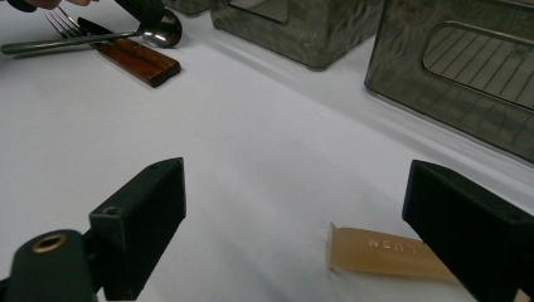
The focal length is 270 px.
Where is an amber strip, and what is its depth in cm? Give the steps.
Pixel: (378, 251)
Endpoints: (391, 276), (396, 236)
Span in pixels = sqrt((396 - 391)^2 + (276 - 236)^2) = 40 px
True span: about 1.7 cm
Depth = focal length * true span / span in pixels = 270 * 1.7 / 40 = 11.5 cm
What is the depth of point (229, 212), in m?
0.15
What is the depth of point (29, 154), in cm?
19.0
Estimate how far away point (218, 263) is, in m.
0.13
